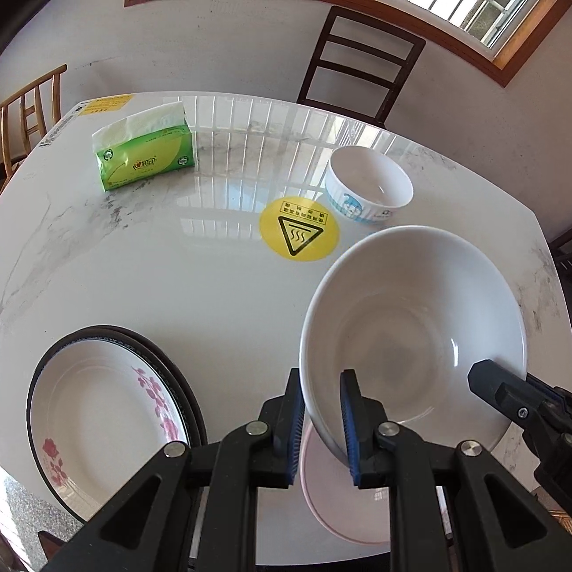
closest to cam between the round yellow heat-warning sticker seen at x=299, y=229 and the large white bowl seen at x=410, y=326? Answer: The large white bowl.
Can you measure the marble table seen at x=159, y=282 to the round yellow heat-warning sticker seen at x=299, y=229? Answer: 0.171 meters.
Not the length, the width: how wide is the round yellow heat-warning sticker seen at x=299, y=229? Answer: 0.099 meters.
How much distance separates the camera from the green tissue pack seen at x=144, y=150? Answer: 0.236 meters.
